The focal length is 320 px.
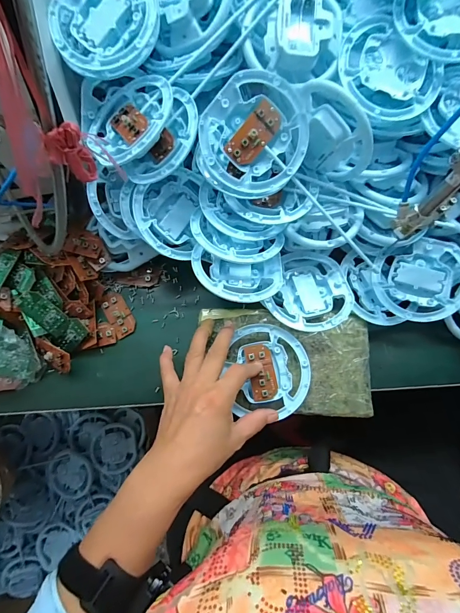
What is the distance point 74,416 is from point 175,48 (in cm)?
74.6

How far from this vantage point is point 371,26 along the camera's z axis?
1.046ft

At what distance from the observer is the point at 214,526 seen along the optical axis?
1.165 ft

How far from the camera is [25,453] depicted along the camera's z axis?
714 mm

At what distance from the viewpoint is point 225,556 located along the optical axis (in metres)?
0.213

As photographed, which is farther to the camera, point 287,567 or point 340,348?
point 340,348

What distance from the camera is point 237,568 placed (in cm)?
19.9

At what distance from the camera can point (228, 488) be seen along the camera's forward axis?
0.438 meters

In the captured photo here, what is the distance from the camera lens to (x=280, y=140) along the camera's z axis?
32.2cm

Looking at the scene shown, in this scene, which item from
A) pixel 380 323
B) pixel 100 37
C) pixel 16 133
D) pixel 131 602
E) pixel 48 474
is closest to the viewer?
pixel 16 133

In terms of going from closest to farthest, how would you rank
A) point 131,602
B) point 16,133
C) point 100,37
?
point 16,133, point 131,602, point 100,37

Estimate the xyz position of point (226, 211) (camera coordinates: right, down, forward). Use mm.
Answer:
(-3, -107, 362)

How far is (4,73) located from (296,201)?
269mm

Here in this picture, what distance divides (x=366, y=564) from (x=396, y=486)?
0.273 metres

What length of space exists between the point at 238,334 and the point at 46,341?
231mm

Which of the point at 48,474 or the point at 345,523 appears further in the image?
the point at 48,474

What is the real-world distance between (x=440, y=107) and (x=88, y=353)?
47.8cm

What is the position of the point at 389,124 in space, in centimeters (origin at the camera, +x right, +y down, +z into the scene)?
(16.5, -18.8, 33.0)

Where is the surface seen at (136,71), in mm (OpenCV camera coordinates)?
(-99, -247, 336)

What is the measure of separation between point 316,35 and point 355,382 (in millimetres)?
358

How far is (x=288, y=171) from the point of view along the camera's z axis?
323 millimetres

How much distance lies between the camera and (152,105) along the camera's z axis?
1.047 feet

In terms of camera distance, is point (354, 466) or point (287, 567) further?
point (354, 466)
